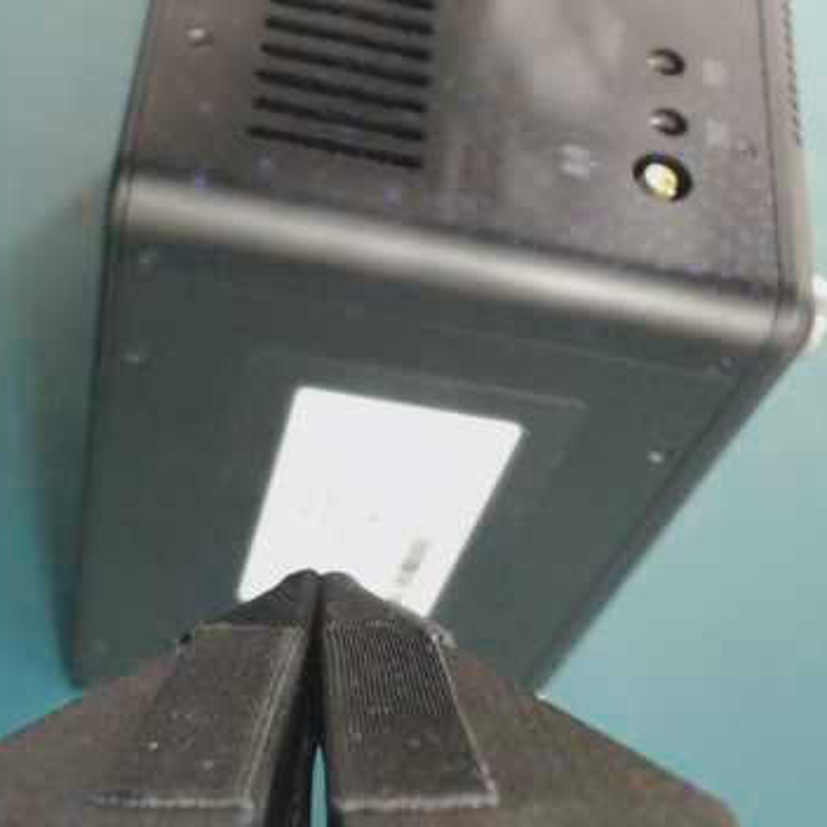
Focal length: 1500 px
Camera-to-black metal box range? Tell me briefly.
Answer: 24.7 cm from the camera.
